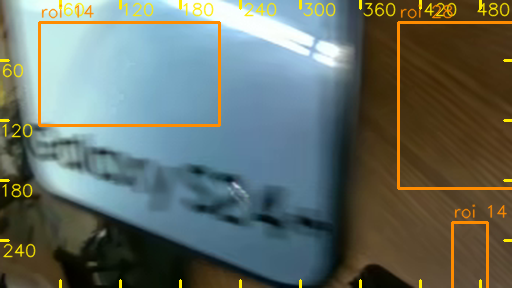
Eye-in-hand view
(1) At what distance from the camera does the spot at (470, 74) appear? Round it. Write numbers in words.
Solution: sixteen inches
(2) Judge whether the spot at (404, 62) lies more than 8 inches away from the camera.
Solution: yep
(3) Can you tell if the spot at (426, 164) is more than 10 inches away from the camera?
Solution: yep
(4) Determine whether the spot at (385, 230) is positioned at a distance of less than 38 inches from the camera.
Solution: yep
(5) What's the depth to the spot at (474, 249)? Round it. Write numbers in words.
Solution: fifteen inches
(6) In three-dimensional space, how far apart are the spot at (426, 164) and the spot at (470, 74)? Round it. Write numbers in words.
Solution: three inches
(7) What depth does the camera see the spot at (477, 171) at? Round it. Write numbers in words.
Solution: fifteen inches
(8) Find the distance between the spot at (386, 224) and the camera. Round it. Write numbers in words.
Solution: seventeen inches
